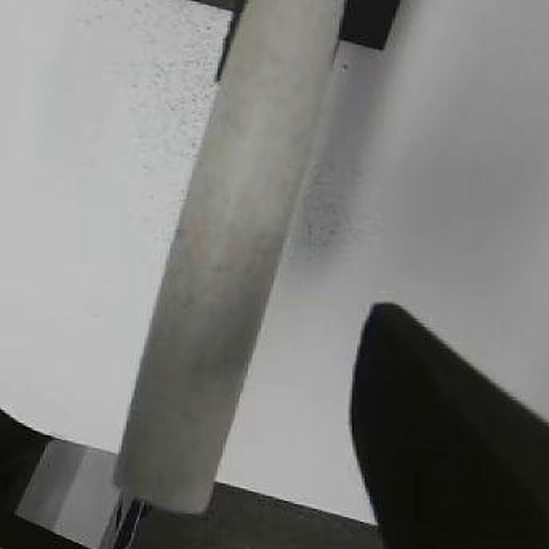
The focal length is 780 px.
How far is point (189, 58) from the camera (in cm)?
26.1
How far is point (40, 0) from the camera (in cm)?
26.0
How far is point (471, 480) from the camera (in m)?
0.087
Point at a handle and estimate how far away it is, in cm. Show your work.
Pixel: (250, 192)
Edge pixels: (196, 163), (299, 193)
Size in the image = √((299 - 196)² + (193 - 163)²) = 107 px
Real size ≈ 1.8 cm
Distance = focal length · real size / size in the image = 780 · 1.8 / 107 = 13.1 cm
